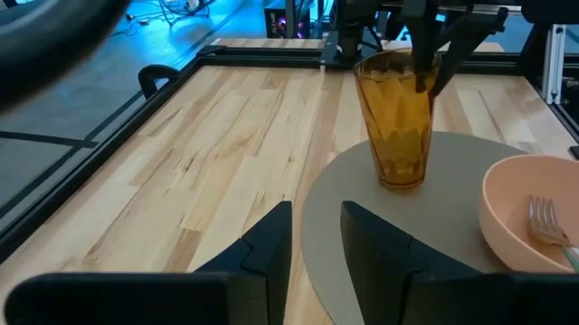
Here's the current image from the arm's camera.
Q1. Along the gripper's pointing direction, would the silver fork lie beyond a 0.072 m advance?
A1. yep

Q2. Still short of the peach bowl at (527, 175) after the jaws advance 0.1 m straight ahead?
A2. yep

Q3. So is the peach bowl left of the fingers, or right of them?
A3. right

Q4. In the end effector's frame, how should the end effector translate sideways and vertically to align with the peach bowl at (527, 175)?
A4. 0.252 m to the right and 0.065 m down

